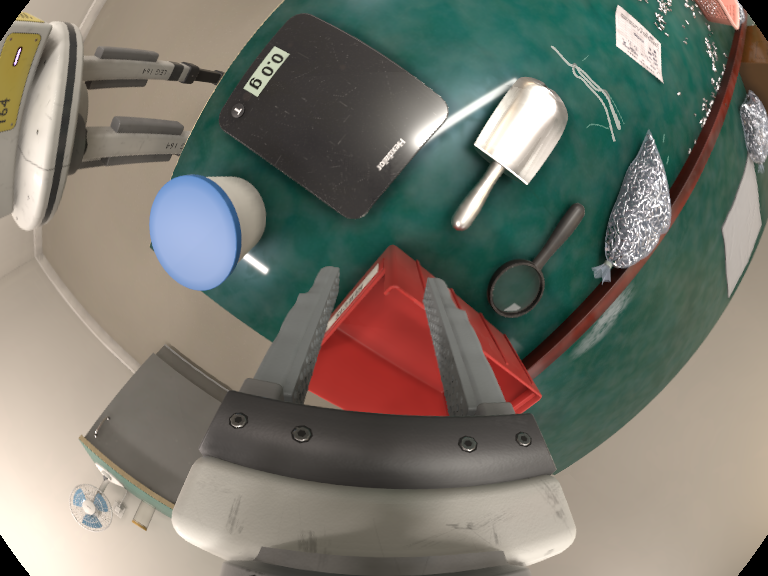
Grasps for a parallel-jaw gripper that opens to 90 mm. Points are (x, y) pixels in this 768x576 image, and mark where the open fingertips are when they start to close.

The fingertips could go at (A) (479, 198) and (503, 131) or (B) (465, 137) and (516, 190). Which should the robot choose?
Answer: B

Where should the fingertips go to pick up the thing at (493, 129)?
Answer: [[464, 136], [520, 188]]

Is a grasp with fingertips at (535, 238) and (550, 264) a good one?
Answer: Yes

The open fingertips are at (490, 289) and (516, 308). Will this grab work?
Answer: No

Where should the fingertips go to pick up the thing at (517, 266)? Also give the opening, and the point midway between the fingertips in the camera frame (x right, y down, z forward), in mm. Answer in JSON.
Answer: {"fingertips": [[531, 247], [548, 275]], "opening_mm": 54, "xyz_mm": [209, -35, 326]}

